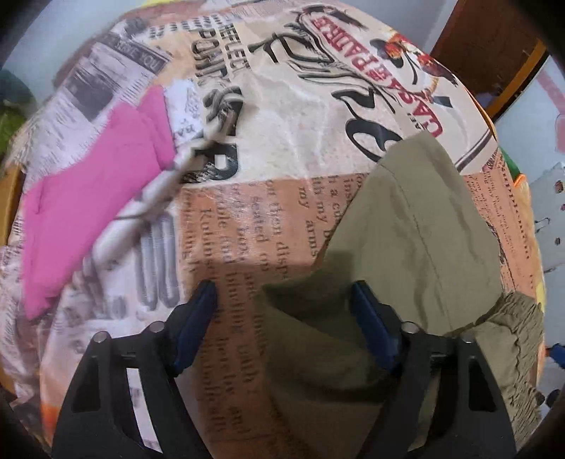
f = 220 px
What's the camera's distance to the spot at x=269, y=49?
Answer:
0.210 m
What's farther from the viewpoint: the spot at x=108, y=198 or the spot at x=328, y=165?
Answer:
The spot at x=328, y=165
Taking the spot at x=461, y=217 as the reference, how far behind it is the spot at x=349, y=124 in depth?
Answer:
0.034 m
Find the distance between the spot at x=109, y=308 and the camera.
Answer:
0.100 m
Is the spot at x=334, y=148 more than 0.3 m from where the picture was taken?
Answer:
Nope
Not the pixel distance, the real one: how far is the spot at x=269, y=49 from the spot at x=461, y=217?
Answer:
0.281 m
